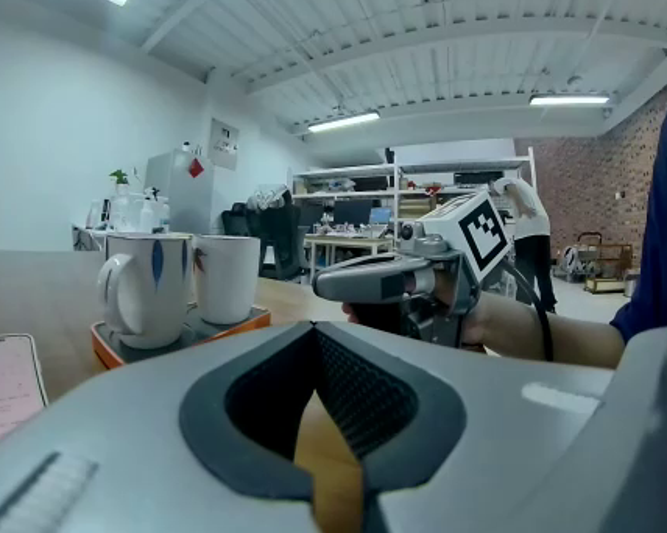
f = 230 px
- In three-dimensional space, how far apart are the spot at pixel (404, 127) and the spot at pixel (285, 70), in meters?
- 2.28 m
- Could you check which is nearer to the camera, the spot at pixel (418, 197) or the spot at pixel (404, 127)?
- The spot at pixel (418, 197)
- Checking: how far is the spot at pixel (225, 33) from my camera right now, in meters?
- 1.64 m
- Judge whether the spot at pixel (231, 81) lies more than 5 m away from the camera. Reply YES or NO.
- NO
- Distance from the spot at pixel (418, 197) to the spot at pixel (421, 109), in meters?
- 1.93 m
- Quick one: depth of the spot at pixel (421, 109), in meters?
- 3.30 m
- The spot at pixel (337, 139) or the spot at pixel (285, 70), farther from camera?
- The spot at pixel (337, 139)
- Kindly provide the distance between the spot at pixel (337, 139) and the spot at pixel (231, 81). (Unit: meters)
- 2.21 m
